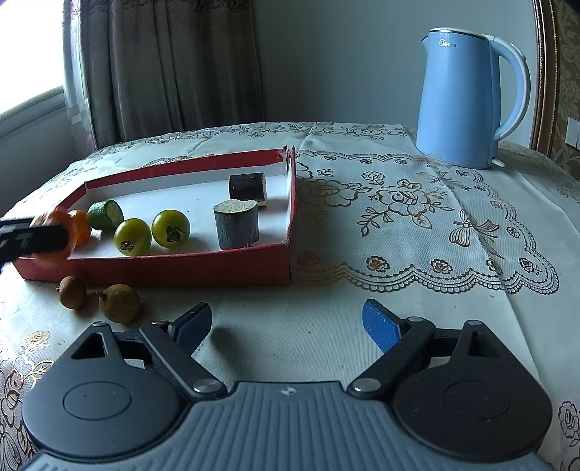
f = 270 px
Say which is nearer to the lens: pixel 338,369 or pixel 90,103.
Pixel 338,369

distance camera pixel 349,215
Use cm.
Approximately 25.1 centimeters

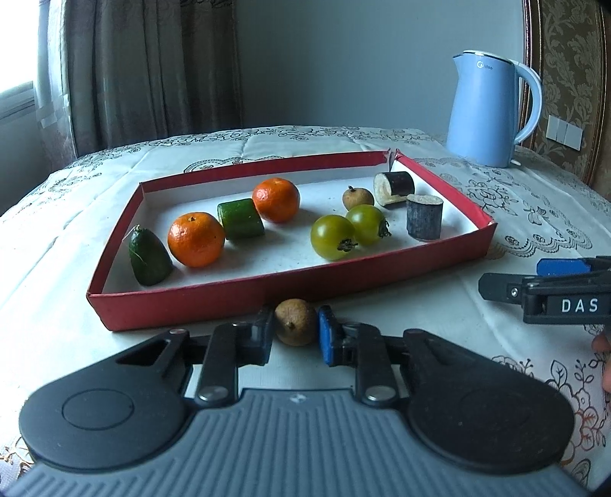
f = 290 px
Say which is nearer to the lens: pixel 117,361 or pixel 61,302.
Pixel 117,361

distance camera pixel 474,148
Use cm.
Approximately 45.5 centimeters

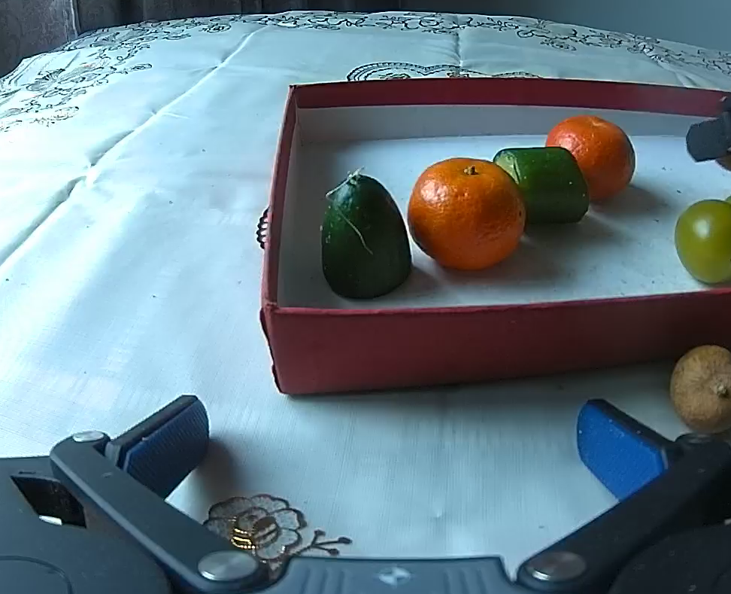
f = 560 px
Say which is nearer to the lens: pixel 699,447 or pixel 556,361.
Pixel 699,447

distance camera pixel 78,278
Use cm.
Approximately 21.0 centimeters

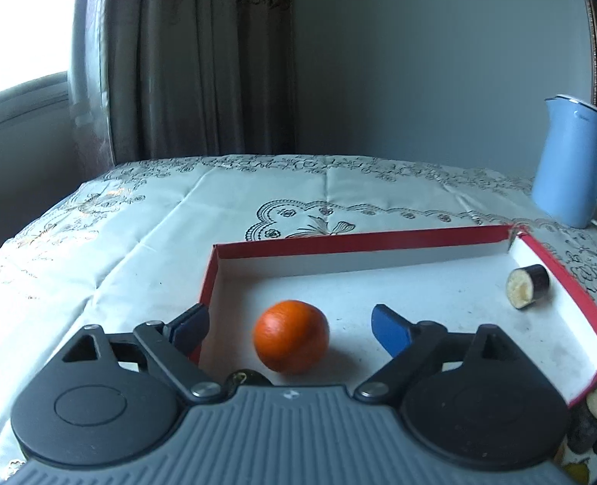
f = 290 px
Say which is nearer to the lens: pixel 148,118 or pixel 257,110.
Pixel 148,118

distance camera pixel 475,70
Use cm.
Approximately 75.0 centimeters

